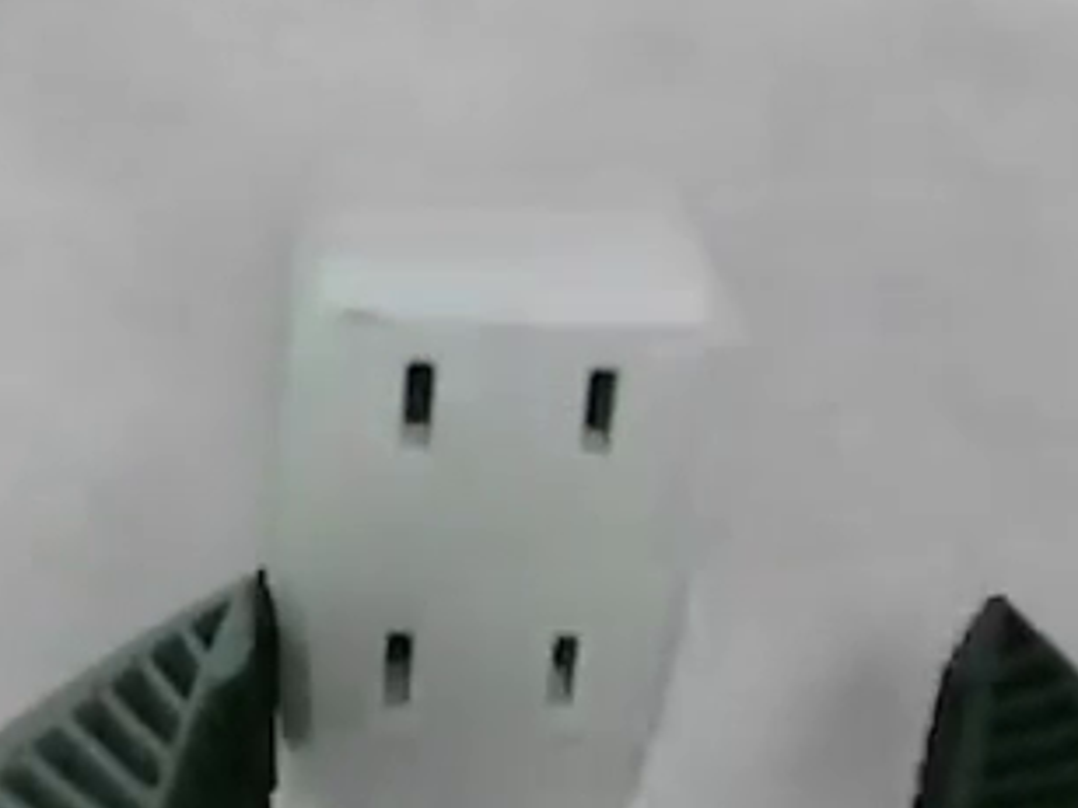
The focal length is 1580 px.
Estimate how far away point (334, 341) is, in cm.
10.9
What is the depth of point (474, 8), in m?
0.114
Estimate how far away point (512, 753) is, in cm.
12.1
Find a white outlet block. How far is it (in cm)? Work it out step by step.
Pixel: (488, 526)
Edges: (270, 500), (694, 548)
Size in pixels = √((694 − 270)² + (548 − 500)²) = 427 px
Physical size ≈ 3.1 cm
Depth = focal length × physical size / size in pixels = 1580 × 3.1 / 427 = 11.5 cm
